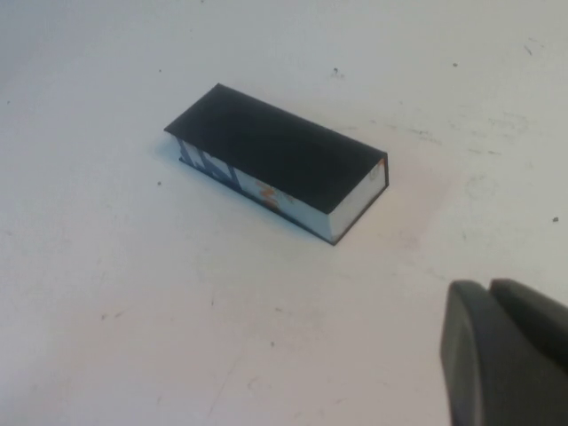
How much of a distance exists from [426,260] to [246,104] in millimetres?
195

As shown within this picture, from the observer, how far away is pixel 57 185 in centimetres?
49.7

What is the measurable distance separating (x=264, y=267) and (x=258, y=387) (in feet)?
0.293

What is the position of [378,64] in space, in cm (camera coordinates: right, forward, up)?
(9.0, 50.8, 15.1)

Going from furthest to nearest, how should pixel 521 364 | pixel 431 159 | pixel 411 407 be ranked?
pixel 431 159
pixel 411 407
pixel 521 364

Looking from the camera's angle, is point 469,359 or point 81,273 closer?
point 469,359

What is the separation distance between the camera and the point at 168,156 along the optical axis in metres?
0.491

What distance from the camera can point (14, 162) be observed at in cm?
53.4

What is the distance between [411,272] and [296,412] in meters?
0.120

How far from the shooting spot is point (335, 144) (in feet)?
1.305

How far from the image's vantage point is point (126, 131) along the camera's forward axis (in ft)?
1.726

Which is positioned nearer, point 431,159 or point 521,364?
point 521,364

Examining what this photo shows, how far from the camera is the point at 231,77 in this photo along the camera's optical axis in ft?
1.782

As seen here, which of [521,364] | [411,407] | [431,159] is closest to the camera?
[521,364]

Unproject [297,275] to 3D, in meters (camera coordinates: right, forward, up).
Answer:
(0.011, 0.381, -0.036)

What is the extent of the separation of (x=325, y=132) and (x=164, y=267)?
159 millimetres

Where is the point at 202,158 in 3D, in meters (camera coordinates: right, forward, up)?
(-0.064, 0.436, 0.054)

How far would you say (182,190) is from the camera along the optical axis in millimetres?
459

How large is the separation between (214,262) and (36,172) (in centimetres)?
23.0

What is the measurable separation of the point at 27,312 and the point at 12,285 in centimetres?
3.5

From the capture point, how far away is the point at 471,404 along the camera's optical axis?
10.0cm

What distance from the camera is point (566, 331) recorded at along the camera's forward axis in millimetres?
93

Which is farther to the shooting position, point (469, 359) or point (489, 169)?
point (489, 169)
